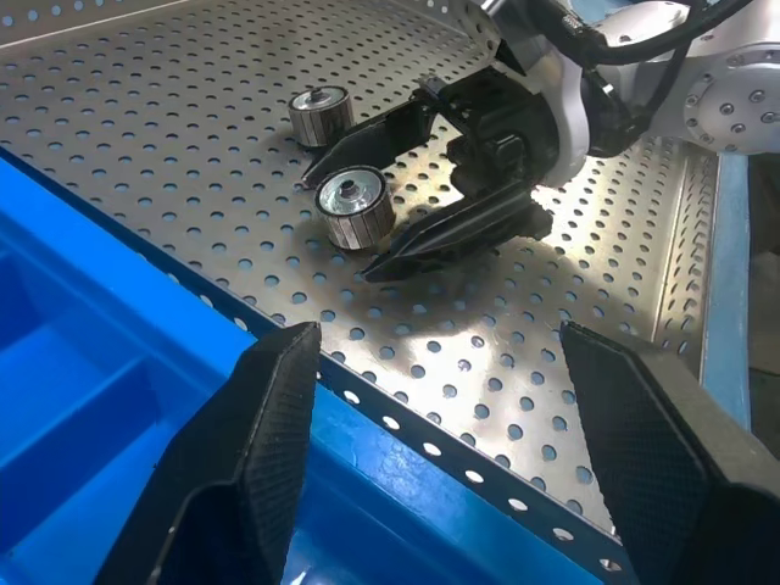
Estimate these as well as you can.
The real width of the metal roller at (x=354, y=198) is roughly 3.1 cm.
